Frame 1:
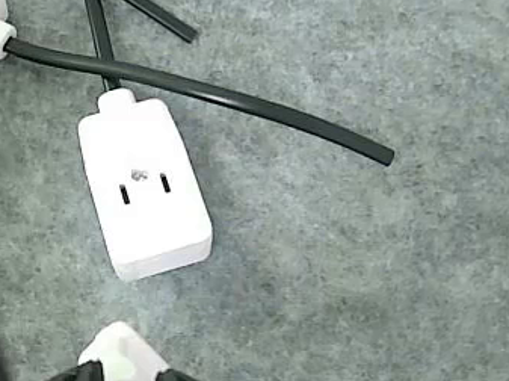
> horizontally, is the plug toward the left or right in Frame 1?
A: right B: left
B
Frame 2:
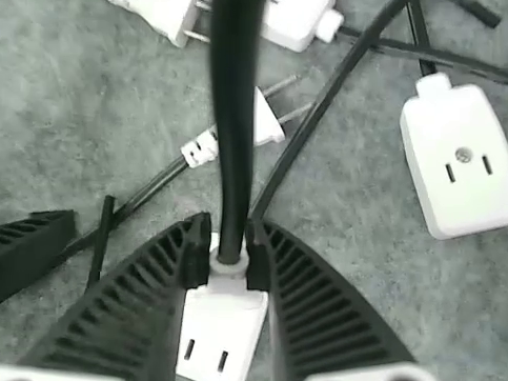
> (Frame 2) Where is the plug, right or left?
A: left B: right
B
